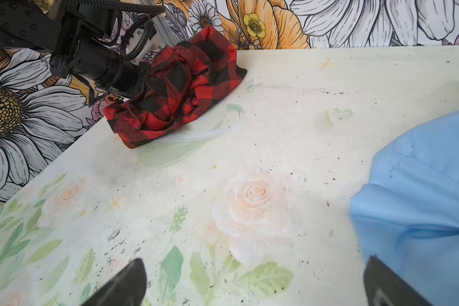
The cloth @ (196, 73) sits 40.3 cm from the gripper's fingertips.
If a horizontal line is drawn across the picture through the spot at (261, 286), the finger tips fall above it.
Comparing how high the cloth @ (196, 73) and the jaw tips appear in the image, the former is higher.
